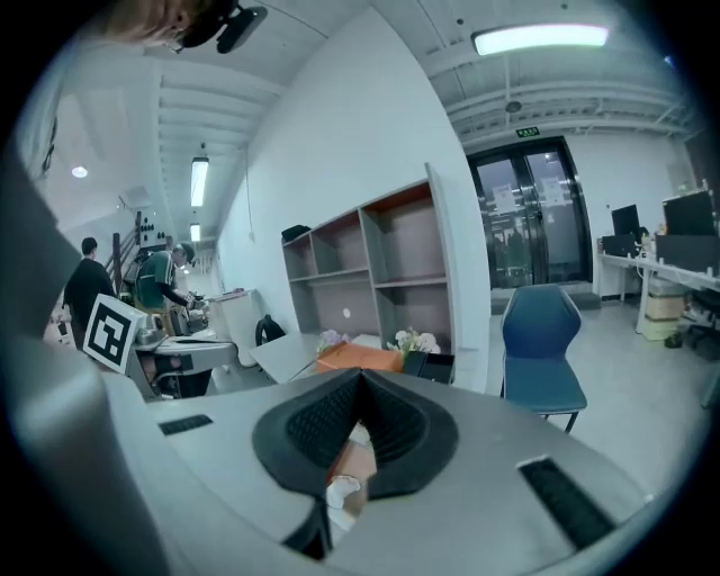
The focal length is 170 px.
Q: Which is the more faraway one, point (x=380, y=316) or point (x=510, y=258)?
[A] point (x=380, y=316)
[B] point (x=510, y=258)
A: B
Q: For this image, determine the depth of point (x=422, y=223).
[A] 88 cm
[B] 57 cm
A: B
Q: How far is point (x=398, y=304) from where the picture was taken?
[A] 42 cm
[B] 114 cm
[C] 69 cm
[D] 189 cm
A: C
